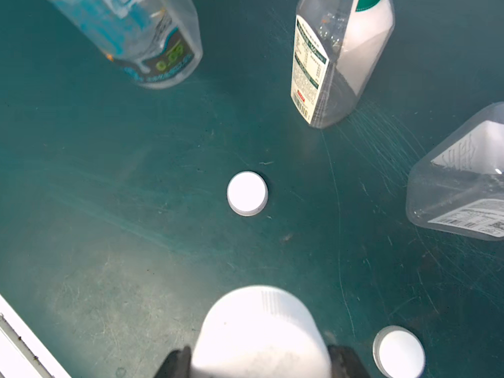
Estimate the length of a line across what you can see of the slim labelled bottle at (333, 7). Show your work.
True size ≈ 6.9 cm
Endpoints: (299, 2), (394, 18)
Size in pixels = √((394 - 299)² + (18 - 2)²) = 96 px
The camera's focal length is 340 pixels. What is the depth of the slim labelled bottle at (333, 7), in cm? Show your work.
Distance = focal length × true size / size in pixels = 340 × 6.9 / 96 = 24.4 cm
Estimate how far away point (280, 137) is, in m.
0.358
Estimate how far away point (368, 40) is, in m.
0.239
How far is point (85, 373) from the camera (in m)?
0.304
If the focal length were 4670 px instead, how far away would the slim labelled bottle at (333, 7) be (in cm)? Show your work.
Distance = focal length × true size / size in pixels = 4670 × 6.9 / 96 = 335.7 cm
